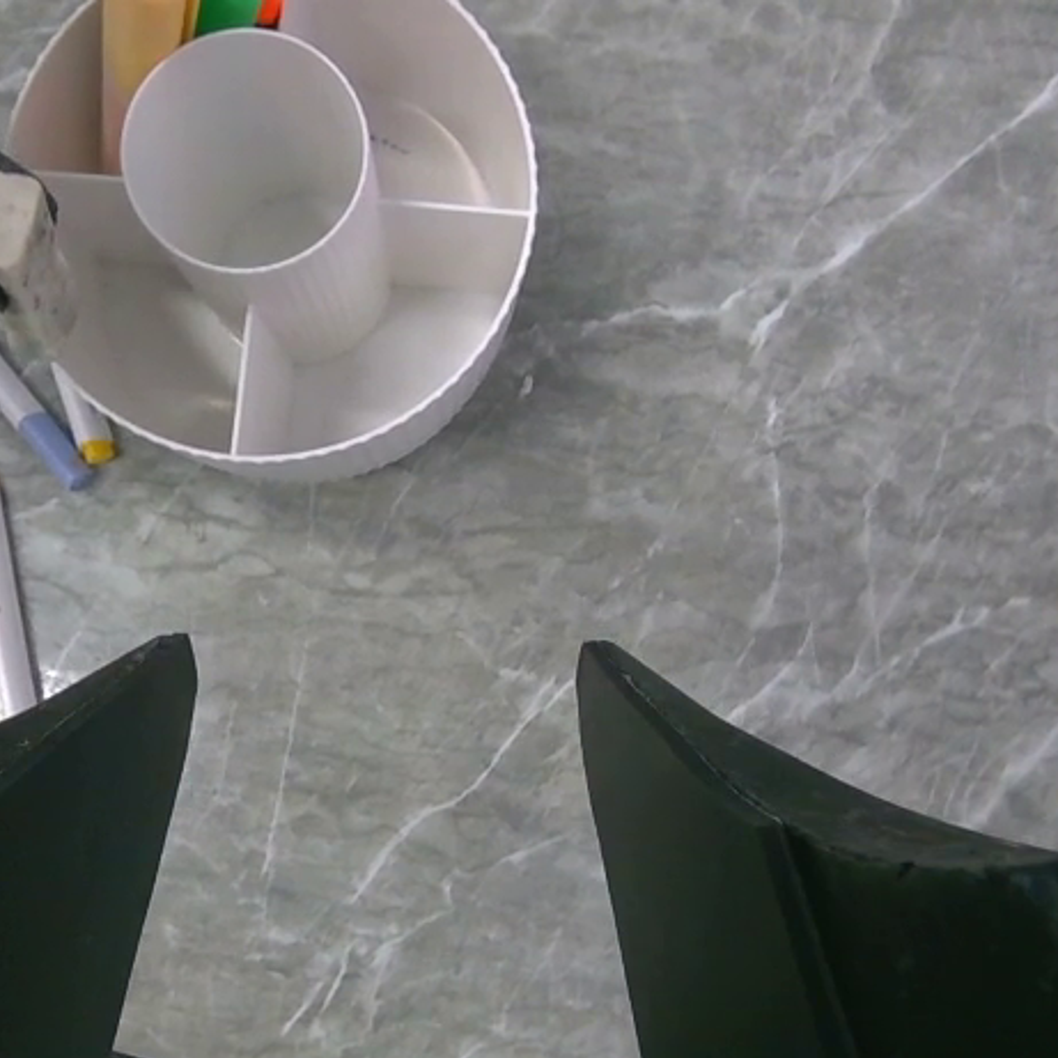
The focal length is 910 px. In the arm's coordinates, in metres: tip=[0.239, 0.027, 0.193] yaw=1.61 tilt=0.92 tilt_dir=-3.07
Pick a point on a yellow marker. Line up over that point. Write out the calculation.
Yellow marker: at (127, 40)
Spot straight below the gripper: (427, 618)
Offset right in the picture ≈ -0.069 m
Offset up in the picture ≈ 0.146 m
Picture right, in the arm's axes = (cos(yaw), sin(yaw)) = (cos(1.61), sin(1.61)) = (-0.039, 0.999)
Picture up, in the arm's axes = (-sin(yaw), cos(yaw)) = (-0.999, -0.039)
Move = offset right × picture right + offset up × picture up = -0.069 × (-0.039, 0.999) + 0.146 × (-0.999, -0.039) = (-0.143, -0.075) m
New position = tip + move = (0.239, 0.027) + (-0.143, -0.075) = (0.096, -0.048) m
Distance to move = √((-0.143)² + (-0.075)²) = 0.161 m
Lined up before the move (within 0.02 m)? 0.161 ≥ 0.02, so no
